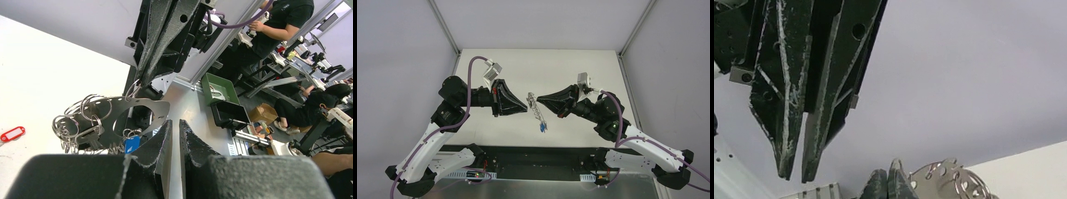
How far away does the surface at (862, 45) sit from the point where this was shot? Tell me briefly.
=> Looks like 222 millimetres.
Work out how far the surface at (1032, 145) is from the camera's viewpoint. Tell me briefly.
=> 917 millimetres or so.
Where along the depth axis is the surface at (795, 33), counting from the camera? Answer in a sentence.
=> I'd say 205 millimetres.
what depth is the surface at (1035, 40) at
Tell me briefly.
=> Approximately 807 millimetres.
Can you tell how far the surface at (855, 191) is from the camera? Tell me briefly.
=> Looks like 873 millimetres.
